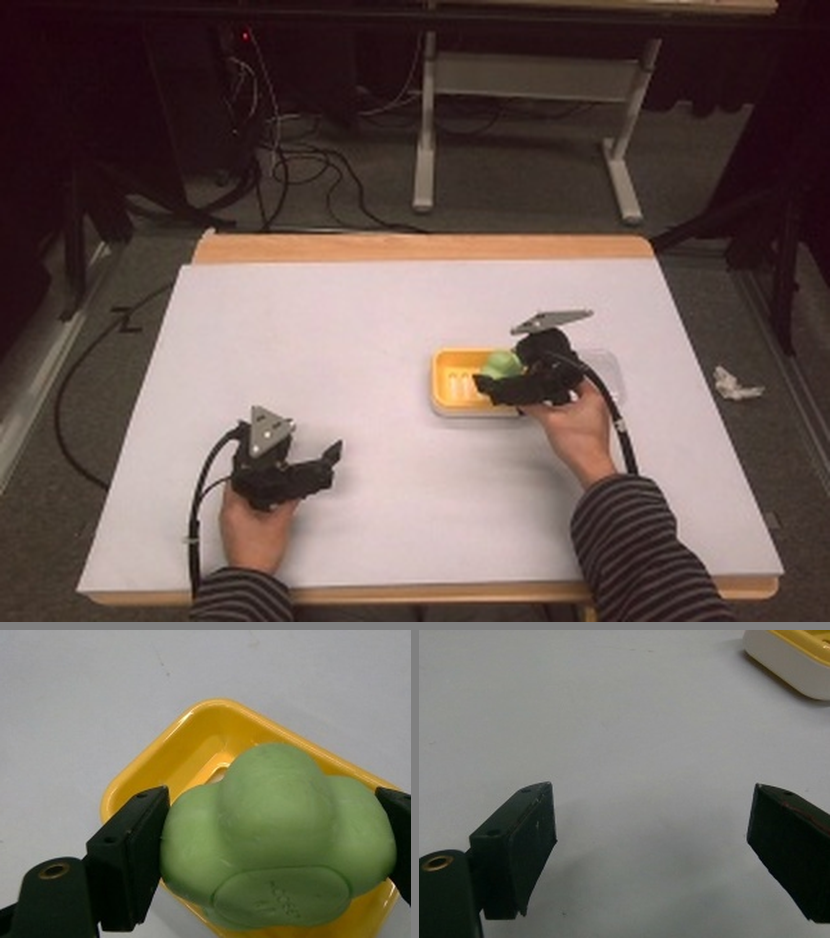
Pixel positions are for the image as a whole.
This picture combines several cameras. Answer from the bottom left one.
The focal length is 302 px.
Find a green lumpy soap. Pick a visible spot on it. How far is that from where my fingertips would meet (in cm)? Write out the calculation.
Where the fingertips would meet: at (268, 813), depth: about 11.2 cm
Green lumpy soap: at (277, 843), depth: about 6.4 cm
Forward = object depth - fingertip depth = 6.4 - 11.2 = -4.8 cm
Right of the fingertips: about -0.2 cm
Down from the fingertips: about 0.4 cm
Total distance = sqrt(forward^2 + right^2 + down^2) = sqrt((-4.8)^2 + (-0.2)^2 + 0.4^2) = 4.8 cm
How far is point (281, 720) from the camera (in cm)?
19.9
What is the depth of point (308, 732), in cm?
19.2
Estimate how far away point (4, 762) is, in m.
0.202
